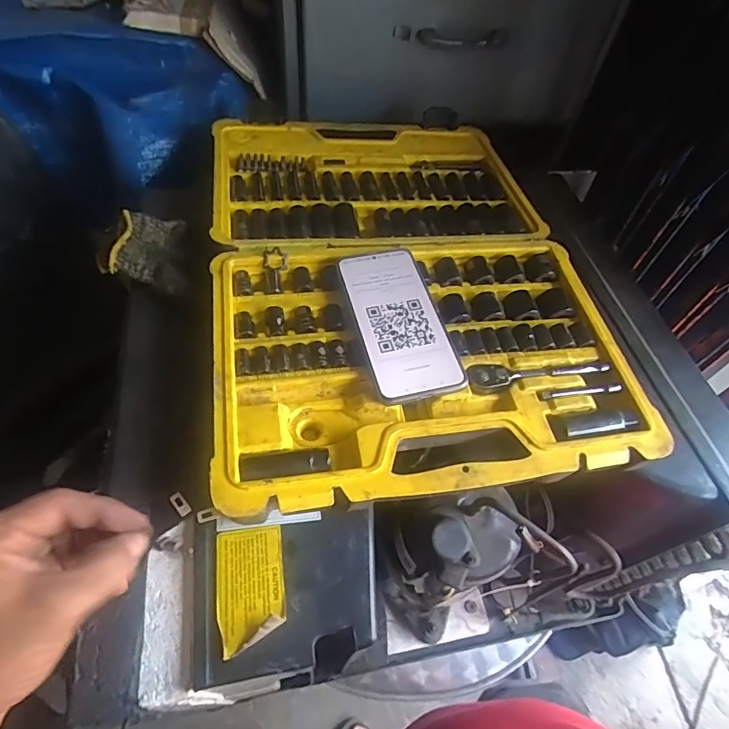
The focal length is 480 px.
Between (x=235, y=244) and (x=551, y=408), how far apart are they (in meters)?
0.325

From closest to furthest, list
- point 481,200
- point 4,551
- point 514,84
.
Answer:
1. point 4,551
2. point 481,200
3. point 514,84

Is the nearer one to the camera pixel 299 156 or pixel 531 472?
pixel 531 472

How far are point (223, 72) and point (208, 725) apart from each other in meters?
1.313

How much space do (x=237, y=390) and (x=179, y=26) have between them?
548 millimetres

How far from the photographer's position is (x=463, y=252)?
19.40 inches

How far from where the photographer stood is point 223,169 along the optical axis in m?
0.545

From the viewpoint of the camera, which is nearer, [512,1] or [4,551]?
[4,551]

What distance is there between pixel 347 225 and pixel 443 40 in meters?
0.347

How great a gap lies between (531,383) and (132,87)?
26.41 inches

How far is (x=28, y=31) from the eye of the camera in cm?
58.9

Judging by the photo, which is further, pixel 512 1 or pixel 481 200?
pixel 512 1

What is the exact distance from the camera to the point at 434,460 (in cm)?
53.8

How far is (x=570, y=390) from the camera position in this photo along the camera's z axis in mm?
419

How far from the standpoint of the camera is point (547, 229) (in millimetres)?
533

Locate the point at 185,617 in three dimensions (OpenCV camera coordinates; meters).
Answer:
(-0.122, 0.172, 0.326)

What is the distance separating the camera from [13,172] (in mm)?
673

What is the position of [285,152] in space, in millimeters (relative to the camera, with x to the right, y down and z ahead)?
(-97, -258, 585)

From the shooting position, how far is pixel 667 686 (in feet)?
4.194

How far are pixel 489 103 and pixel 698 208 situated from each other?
335 mm

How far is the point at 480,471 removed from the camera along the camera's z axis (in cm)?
35.7

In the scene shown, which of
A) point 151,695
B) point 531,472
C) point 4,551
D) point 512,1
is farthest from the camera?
point 512,1

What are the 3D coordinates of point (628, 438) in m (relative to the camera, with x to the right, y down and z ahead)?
(0.211, 0.059, 0.382)
